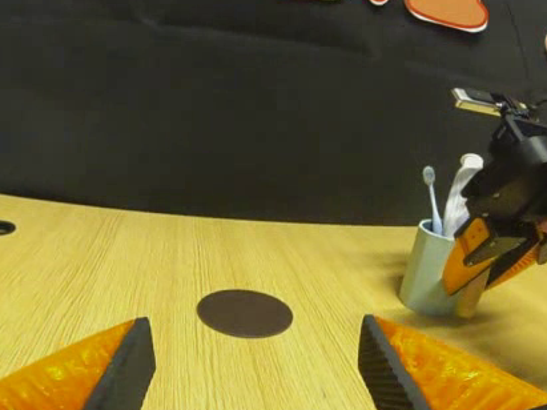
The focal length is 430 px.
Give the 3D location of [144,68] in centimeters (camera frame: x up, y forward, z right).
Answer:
(21.7, 55.4, -18.4)

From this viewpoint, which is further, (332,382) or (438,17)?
(438,17)

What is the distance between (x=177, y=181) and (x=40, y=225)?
8.58 inches

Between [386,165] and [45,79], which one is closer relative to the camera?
[45,79]

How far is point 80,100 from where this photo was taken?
1.829 feet

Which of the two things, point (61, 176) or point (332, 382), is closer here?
point (332, 382)

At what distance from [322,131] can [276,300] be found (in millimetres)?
320

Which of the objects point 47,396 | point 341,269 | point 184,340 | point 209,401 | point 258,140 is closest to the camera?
point 47,396

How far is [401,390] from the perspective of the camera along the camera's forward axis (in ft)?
0.35

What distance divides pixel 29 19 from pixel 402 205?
692 millimetres

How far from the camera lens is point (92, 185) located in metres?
0.61

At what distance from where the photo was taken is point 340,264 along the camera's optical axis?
0.55 m

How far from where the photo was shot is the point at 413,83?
0.63m

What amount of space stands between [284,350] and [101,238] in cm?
29.8

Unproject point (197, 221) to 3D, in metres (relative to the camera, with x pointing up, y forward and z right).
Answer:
(-0.030, 0.634, -0.114)

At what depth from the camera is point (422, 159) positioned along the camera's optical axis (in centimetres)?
68.2

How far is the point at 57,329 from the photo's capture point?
0.32 m

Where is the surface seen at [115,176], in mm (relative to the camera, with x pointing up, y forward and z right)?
(45, 612, -240)

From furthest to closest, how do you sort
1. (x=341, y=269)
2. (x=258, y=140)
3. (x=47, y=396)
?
1. (x=258, y=140)
2. (x=341, y=269)
3. (x=47, y=396)

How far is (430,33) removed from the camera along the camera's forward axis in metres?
0.60

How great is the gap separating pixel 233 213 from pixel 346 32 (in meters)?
0.36

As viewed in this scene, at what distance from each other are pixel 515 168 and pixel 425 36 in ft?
1.42

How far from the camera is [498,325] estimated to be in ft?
1.33
